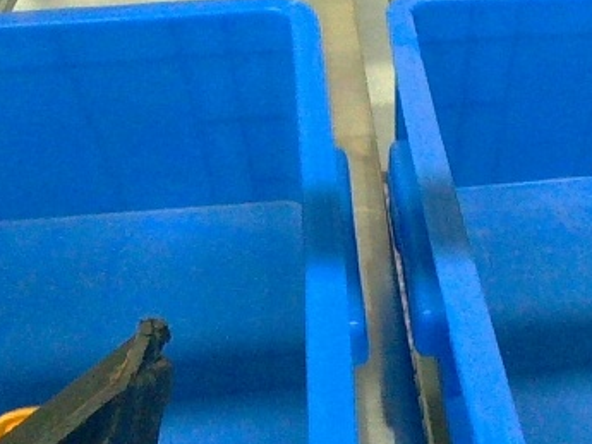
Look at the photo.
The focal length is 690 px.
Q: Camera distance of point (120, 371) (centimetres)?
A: 9.0 cm.
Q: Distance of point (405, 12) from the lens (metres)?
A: 0.383 m.
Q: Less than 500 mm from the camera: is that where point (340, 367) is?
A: Yep.
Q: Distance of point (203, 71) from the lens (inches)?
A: 16.6 in.
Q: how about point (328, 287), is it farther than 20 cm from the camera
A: Yep.
